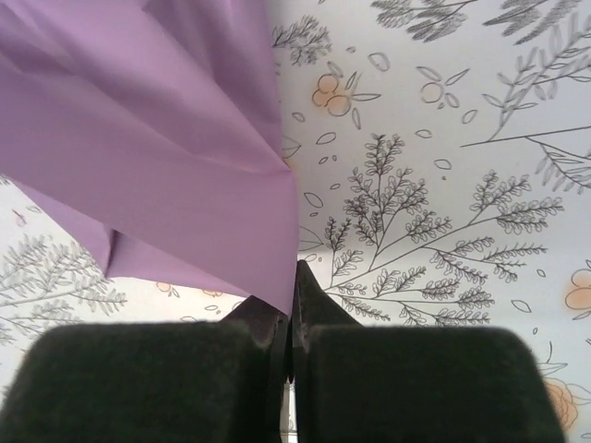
Query: Looking down from my wrist, is the purple sheet at column 166, row 139 off to my left?
A: Yes
B: No
Result: A
Query: How far does the hand need to go straight ahead to be even with the purple sheet at column 166, row 139?
A: 5 centimetres
B: 9 centimetres
C: 16 centimetres
D: 30 centimetres
Result: A
